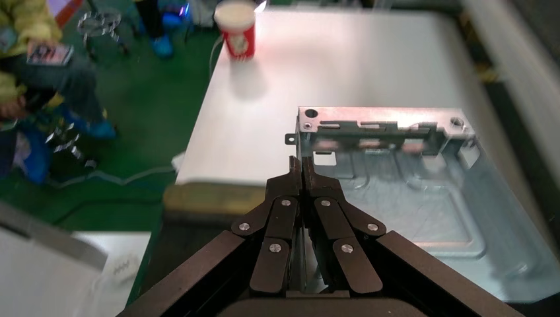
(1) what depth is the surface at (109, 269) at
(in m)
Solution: 0.464 m from the camera.
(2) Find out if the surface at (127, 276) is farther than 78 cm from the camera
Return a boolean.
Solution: false
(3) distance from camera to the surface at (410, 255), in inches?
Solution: I'd say 3.4 in.
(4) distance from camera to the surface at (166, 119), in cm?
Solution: Close to 167.3 cm.
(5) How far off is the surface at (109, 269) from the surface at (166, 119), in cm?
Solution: Around 133.9 cm, point to point.
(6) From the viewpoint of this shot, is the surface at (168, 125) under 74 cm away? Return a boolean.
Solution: false
